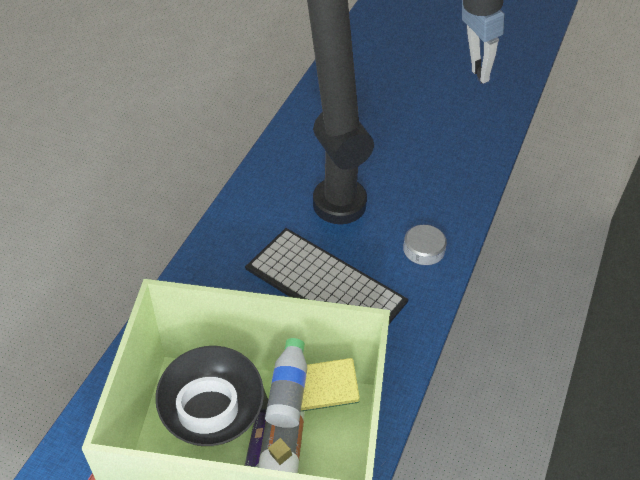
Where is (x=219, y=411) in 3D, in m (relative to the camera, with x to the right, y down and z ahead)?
(-0.155, 0.265, 1.232)

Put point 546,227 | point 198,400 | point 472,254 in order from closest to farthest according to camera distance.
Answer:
point 198,400
point 472,254
point 546,227

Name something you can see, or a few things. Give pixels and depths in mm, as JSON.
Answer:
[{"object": "sponge", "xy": [330, 385], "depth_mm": 1242}, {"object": "bowl", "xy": [210, 400], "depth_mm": 1241}]

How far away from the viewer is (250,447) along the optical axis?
128.3cm

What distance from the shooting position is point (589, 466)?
1514 mm

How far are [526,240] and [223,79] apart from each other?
1.39 metres

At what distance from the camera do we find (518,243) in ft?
8.89

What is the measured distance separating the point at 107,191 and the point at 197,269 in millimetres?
1362

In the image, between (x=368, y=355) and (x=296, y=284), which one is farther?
(x=296, y=284)

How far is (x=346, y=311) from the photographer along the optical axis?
1266 mm

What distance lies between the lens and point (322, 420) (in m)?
1.37

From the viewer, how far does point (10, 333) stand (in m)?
2.43

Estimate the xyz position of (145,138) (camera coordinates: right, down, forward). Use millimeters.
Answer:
(-659, -383, 3015)

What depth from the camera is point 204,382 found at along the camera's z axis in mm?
1234

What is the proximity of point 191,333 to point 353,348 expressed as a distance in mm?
282

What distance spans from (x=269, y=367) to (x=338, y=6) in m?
0.63

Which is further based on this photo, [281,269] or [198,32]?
[198,32]

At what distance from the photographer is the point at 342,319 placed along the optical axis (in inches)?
50.56
